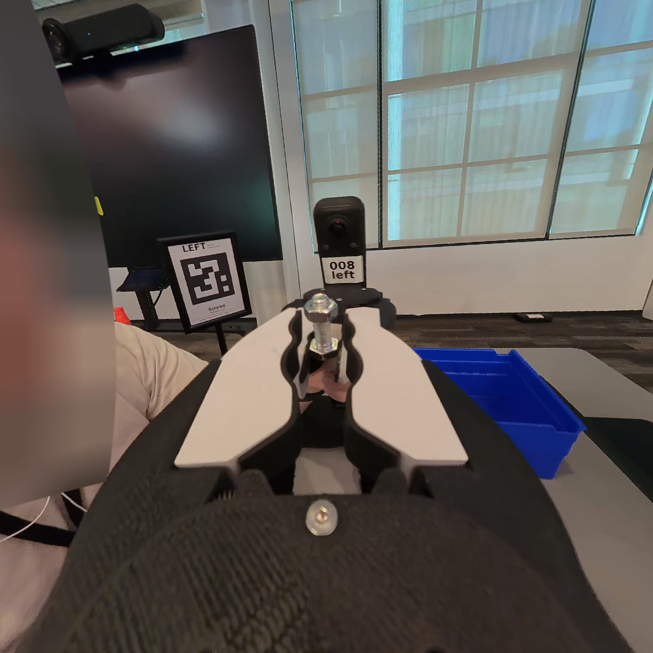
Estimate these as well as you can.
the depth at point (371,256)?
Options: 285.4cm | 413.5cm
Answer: 285.4cm
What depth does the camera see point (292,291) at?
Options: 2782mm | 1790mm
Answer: 2782mm
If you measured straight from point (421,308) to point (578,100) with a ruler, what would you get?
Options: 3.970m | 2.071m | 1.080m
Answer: 2.071m
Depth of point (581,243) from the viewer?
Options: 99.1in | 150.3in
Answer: 99.1in
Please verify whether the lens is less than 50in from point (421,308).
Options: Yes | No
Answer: No
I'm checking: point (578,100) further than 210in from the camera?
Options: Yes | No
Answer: No
